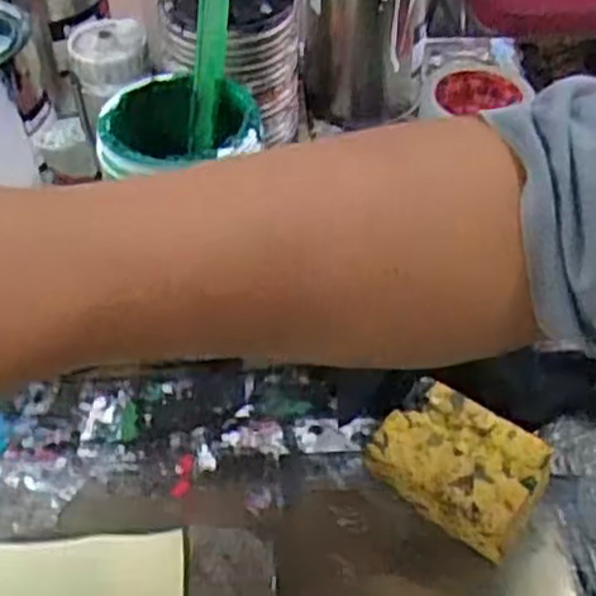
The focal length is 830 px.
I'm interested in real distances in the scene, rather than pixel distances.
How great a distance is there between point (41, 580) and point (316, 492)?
0.165 meters

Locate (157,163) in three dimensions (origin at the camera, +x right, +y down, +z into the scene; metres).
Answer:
(-0.081, -0.077, 0.477)

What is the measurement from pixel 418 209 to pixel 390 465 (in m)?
0.229

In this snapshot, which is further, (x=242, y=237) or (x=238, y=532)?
(x=238, y=532)

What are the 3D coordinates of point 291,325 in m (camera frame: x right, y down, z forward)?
(-0.002, 0.009, 0.276)

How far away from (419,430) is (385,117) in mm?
376

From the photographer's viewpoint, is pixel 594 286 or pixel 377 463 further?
pixel 377 463

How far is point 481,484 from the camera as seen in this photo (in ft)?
1.542

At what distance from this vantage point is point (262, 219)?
0.257 metres

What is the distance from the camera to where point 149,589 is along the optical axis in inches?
18.40

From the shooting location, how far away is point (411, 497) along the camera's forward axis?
1.593ft

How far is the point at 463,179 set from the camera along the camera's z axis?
0.986 ft

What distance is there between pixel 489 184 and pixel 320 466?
0.881 feet

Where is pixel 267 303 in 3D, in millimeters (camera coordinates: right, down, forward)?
(-10, 1, 266)

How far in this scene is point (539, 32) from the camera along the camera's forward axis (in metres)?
2.079

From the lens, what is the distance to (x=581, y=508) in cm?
49.7

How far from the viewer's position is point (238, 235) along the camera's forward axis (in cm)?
25.2

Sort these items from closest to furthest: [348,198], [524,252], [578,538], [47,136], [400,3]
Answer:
1. [348,198]
2. [524,252]
3. [578,538]
4. [47,136]
5. [400,3]

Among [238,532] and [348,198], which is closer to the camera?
[348,198]

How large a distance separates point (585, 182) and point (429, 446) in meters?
0.238

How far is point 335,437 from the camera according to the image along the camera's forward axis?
52.9cm

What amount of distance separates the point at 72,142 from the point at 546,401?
1.147ft

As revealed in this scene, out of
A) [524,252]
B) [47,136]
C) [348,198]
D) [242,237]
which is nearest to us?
[242,237]
